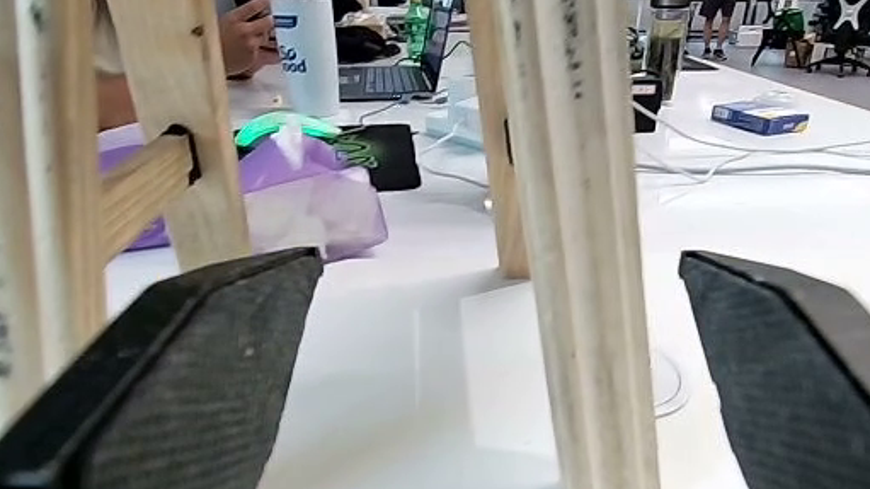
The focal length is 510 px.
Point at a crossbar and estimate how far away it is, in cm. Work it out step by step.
Pixel: (143, 191)
Edges: (116, 169), (159, 218)
Size in pixels = √((159 - 116)² + (218 - 169)²) = 65 px
Physical size ≈ 2.7 cm
Distance from the camera = focal length · physical size / size in pixels = 510 · 2.7 / 65 = 21.2 cm
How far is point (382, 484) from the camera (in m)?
0.20
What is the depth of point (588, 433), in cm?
17.7
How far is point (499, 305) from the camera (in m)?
0.32
